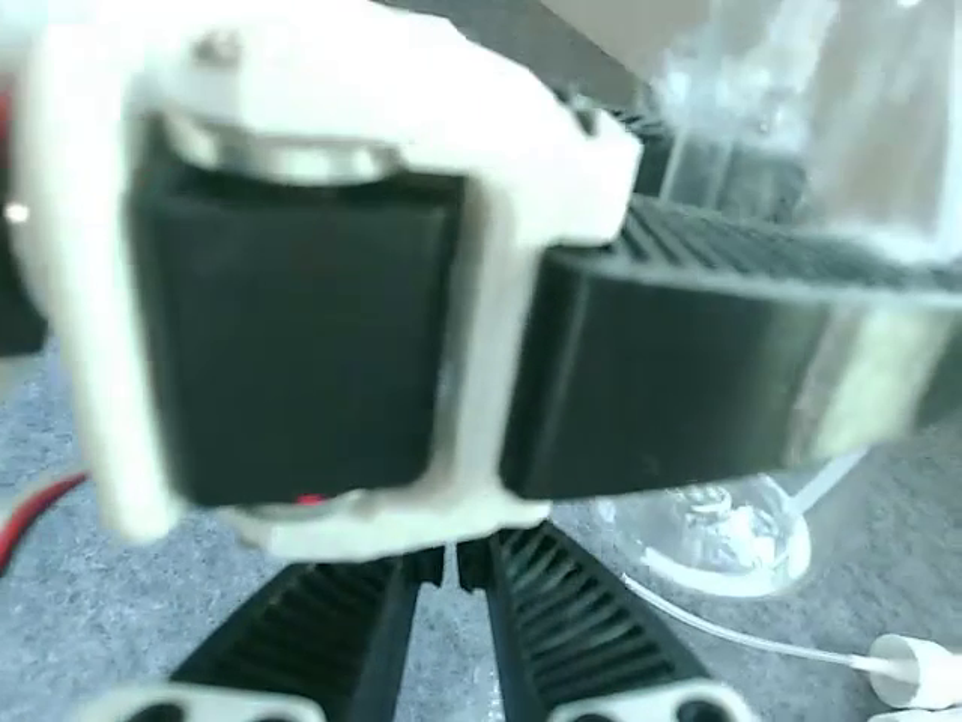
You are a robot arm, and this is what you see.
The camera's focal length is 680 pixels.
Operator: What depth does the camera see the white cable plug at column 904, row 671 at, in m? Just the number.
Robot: 0.222
